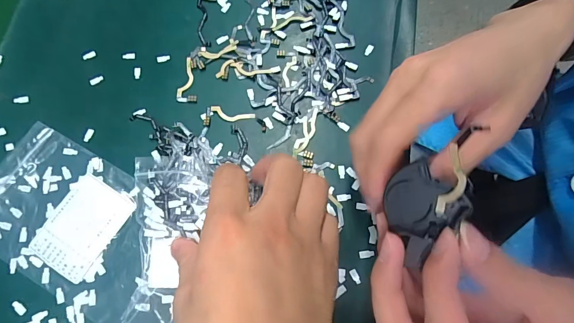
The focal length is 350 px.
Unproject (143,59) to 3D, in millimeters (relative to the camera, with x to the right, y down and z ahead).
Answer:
(-127, -91, 314)

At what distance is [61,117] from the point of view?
296 millimetres

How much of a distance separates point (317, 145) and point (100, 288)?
0.643 ft

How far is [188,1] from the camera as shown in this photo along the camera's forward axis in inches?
13.05

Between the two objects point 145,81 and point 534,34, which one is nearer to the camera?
point 534,34

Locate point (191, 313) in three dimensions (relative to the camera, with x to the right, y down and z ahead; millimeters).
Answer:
(-50, 79, 184)

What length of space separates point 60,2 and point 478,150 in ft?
1.222

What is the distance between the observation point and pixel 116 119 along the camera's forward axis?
0.981 feet

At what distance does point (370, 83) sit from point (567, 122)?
195 mm

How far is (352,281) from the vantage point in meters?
0.258

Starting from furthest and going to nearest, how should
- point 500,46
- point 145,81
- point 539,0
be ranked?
point 145,81 → point 539,0 → point 500,46

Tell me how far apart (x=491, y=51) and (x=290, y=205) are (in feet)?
0.471

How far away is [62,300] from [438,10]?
50.75 inches

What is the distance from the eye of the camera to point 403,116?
0.194 metres

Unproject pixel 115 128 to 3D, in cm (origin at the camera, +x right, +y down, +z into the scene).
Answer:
(-14.4, -2.7, 29.6)

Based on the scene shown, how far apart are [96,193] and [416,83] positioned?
0.804 feet

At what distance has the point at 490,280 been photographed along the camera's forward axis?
158 millimetres

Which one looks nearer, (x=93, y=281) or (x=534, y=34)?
(x=534, y=34)

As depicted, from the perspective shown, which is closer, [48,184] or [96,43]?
[48,184]

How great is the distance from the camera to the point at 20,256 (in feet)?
0.870

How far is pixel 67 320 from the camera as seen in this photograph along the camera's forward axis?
0.254m

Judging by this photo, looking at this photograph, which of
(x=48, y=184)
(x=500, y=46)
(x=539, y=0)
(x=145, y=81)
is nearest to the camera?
(x=500, y=46)

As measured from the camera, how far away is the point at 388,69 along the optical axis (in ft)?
1.019
